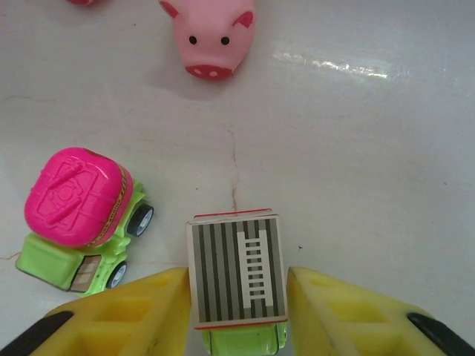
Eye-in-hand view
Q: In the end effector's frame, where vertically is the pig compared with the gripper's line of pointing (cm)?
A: Up by 7.2 centimetres.
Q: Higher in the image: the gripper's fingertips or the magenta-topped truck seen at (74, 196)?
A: The magenta-topped truck seen at (74, 196).
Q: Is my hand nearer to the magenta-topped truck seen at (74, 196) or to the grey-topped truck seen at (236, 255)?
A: The grey-topped truck.
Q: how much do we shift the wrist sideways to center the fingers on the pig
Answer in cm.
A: Left by 1.0 centimetres.
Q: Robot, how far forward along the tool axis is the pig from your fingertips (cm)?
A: 4.1 centimetres.
